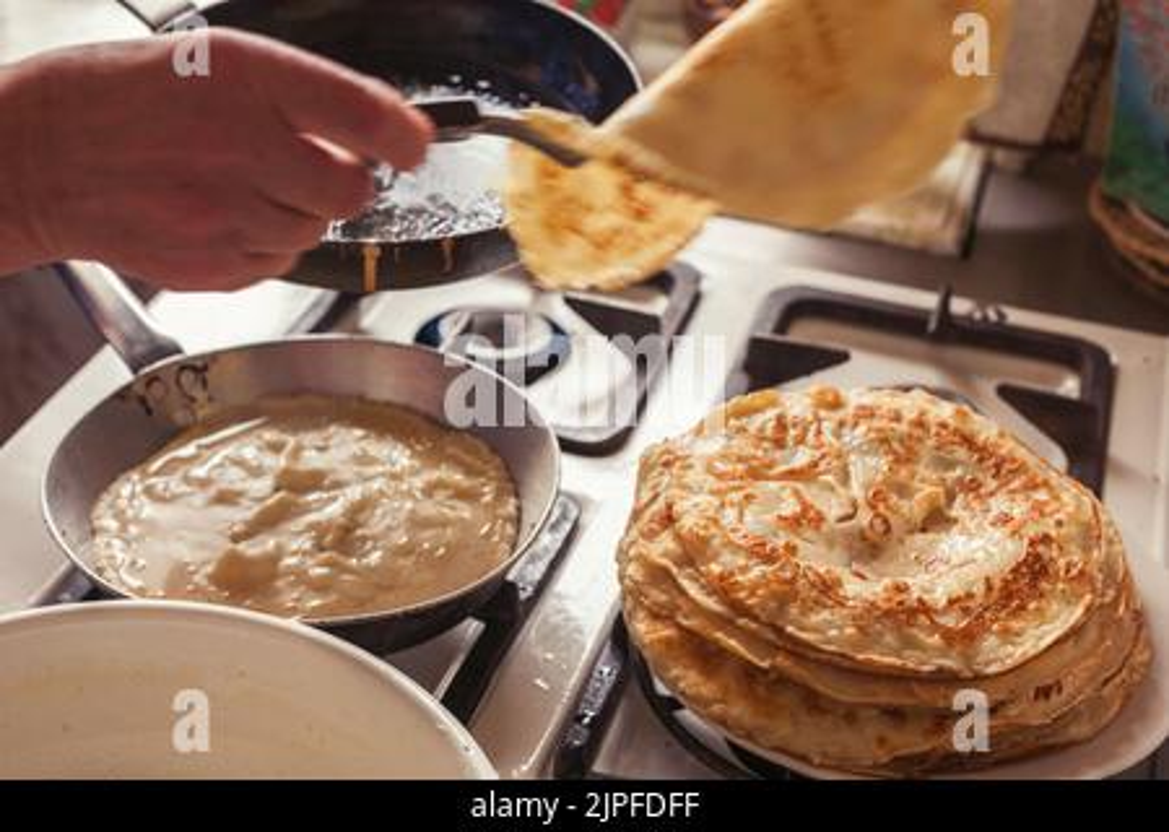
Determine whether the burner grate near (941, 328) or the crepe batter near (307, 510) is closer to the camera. The crepe batter
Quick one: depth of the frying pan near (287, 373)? 1163 millimeters
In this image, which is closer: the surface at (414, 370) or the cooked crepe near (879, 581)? The cooked crepe near (879, 581)
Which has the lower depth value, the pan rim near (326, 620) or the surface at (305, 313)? The pan rim near (326, 620)
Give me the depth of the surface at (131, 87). 964 millimeters
